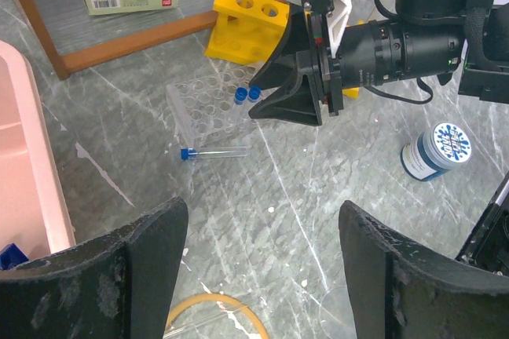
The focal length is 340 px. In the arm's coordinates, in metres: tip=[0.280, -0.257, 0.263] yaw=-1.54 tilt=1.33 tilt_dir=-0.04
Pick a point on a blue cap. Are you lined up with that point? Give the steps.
Blue cap: pixel (255, 92)
Going straight down, the gripper lands at: (210, 273)
Error right in the image ≈ 0.025 m
Error up in the image ≈ 0.183 m
Image right, in the arm's axes = (cos(yaw), sin(yaw)) = (cos(-1.54), sin(-1.54)) = (0.031, -1.000)
Image up, in the arm's axes = (-sin(yaw), cos(yaw)) = (1.000, 0.031)
Move = error right * image right + error up * image up = 0.025 * (0.031, -1.000) + 0.183 * (1.000, 0.031) = (0.184, -0.019) m
New position = tip + move = (0.280, -0.257) + (0.184, -0.019) = (0.464, -0.276) m
Distance to move = sqrt(0.184^2 + (-0.019)^2) = 0.185 m
Lined up (within 0.02 m)? 0.185 >= 0.02, so no
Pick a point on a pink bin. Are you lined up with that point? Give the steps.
Pink bin: pixel (5, 208)
Going straight down, the gripper lands at: (210, 273)
Error right in the image ≈ -0.210 m
Error up in the image ≈ 0.054 m
Image right, in the arm's axes = (cos(yaw), sin(yaw)) = (cos(-1.54), sin(-1.54)) = (0.031, -1.000)
Image up, in the arm's axes = (-sin(yaw), cos(yaw)) = (1.000, 0.031)
Move = error right * image right + error up * image up = -0.210 * (0.031, -1.000) + 0.054 * (1.000, 0.031) = (0.047, 0.212) m
New position = tip + move = (0.280, -0.257) + (0.047, 0.212) = (0.327, -0.045) m
Distance to move = sqrt(0.047^2 + 0.212^2) = 0.217 m
Lined up (within 0.02 m)? 0.217 >= 0.02, so no
